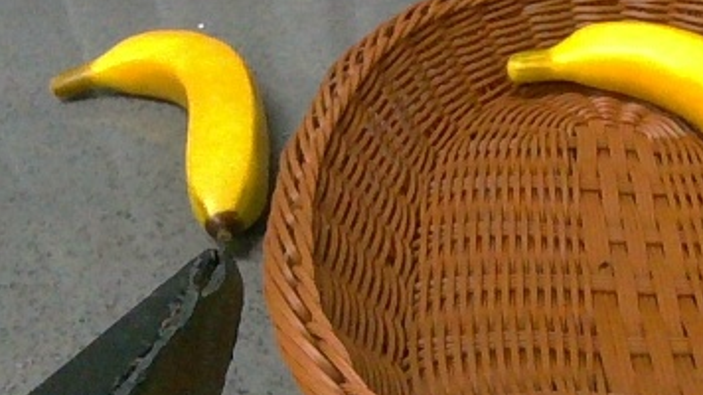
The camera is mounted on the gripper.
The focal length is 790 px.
the banana basket at pixel (303, 255) L/R: Left
the banana basket at pixel (303, 255) camera depth: 23.9 cm
